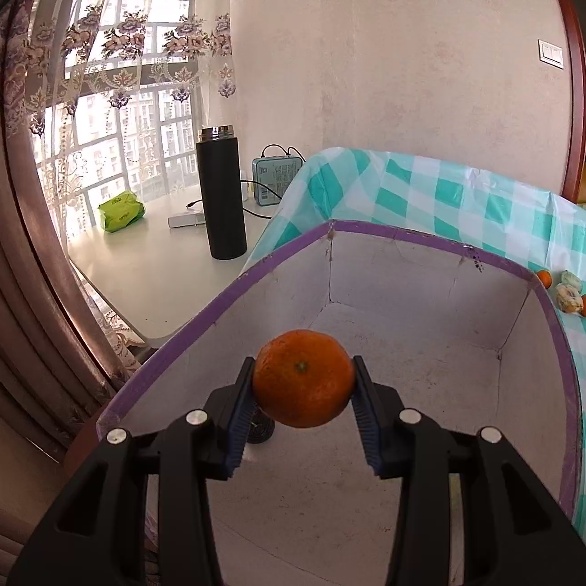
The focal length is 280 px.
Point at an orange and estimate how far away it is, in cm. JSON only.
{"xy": [304, 377], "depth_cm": 9.4}
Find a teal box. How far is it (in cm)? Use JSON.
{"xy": [277, 180], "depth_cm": 65.4}
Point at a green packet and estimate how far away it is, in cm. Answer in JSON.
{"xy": [121, 211], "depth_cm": 61.5}
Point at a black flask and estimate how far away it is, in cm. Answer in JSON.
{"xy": [221, 194], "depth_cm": 38.7}
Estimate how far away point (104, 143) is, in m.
0.686
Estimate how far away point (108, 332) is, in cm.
76.5
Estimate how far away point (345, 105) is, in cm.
77.6
